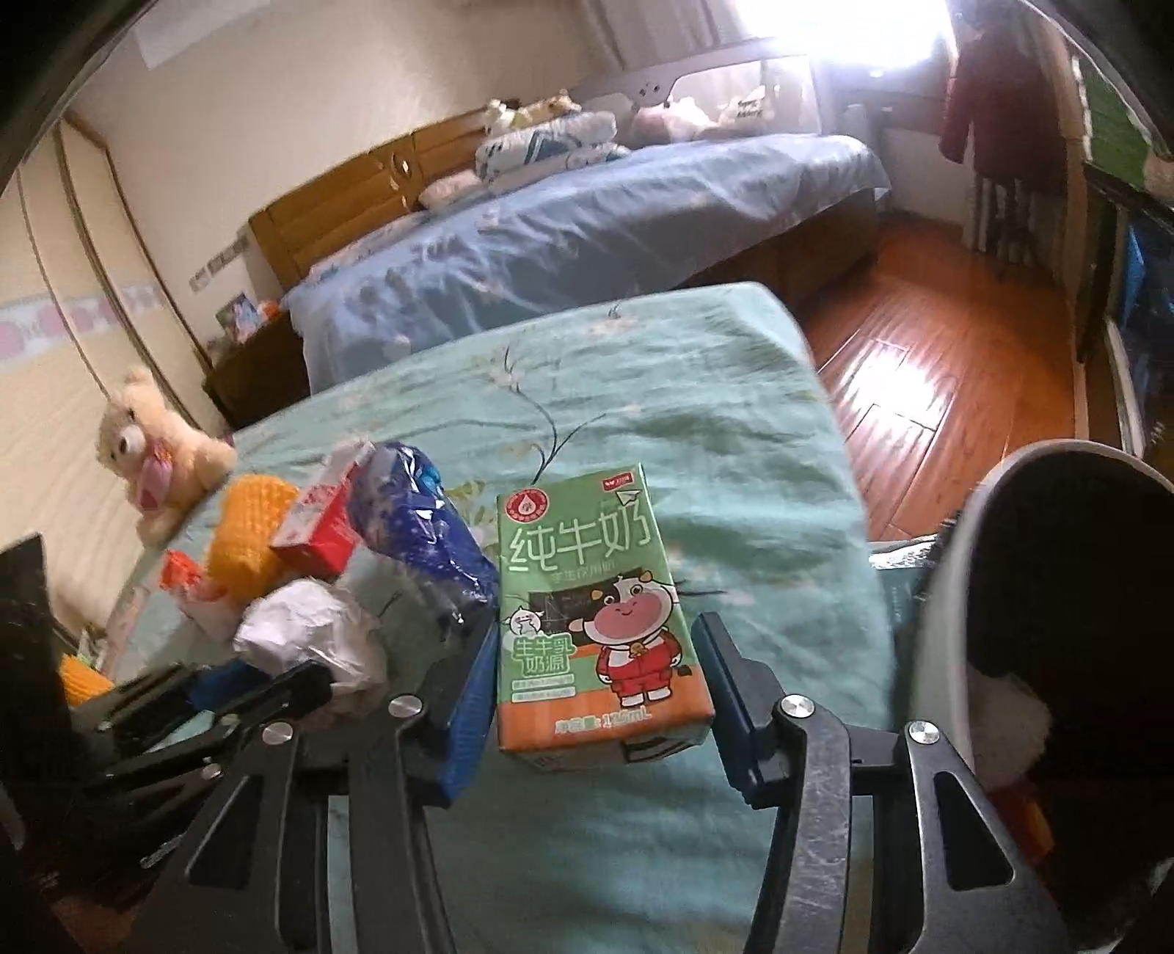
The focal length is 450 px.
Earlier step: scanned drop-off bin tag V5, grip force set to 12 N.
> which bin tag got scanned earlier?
Bin tag V5
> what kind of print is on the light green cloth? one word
Floral
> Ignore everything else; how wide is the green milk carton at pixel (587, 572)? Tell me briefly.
About 45 millimetres.
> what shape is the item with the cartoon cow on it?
It's a rectangular box shape.
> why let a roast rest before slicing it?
Resting helps the meat hold on to its juices when you cut it.
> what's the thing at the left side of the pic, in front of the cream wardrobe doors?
It's a light tan teddy bear.
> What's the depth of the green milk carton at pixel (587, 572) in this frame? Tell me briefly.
About 117 millimetres from the camera.
